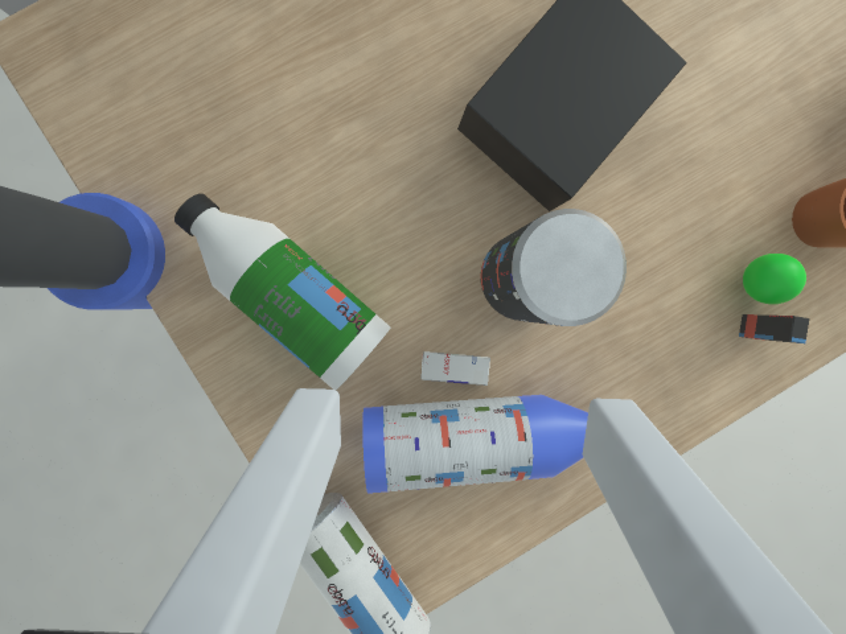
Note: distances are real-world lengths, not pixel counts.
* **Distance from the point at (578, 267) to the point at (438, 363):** 0.147m
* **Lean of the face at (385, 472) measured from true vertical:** 75 deg
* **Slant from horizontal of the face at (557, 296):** 0 deg
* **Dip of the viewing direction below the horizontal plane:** 86 deg
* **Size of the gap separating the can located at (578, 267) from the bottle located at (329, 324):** 0.082m
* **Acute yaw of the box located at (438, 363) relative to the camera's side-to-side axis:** 6 deg
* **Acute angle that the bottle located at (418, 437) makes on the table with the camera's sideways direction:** 3 deg
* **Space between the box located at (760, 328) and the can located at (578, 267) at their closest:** 0.164m
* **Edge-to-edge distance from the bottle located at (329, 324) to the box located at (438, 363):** 0.036m
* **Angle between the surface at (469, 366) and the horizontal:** 0 deg
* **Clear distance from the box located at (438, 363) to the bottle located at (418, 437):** 0.014m
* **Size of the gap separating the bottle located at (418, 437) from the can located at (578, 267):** 0.058m
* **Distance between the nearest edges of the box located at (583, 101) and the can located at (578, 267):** 0.024m
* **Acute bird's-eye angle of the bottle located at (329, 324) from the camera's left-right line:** 42 deg
